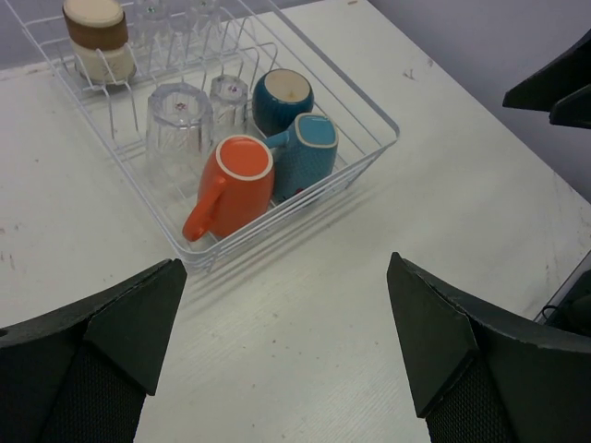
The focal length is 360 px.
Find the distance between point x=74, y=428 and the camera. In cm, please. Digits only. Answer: 8.1
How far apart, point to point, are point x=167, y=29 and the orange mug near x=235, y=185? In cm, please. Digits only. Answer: 35.8
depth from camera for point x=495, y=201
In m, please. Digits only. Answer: 0.588
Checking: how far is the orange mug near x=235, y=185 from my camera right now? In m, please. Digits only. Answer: 0.342
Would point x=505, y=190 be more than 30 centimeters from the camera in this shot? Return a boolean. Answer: true
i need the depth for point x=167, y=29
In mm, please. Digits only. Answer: 543
